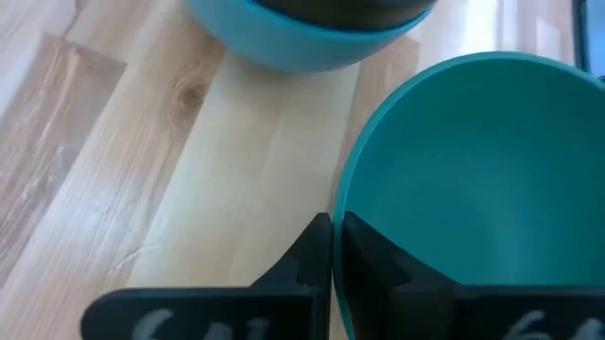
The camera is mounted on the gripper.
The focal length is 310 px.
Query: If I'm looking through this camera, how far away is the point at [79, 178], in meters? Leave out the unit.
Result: 0.145
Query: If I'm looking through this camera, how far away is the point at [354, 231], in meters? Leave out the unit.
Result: 0.087
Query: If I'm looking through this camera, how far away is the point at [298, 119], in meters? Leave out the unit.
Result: 0.194
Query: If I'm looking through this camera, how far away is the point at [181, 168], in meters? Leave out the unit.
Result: 0.162
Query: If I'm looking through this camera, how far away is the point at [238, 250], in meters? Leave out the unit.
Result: 0.161
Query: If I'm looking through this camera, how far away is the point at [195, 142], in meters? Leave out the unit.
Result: 0.168
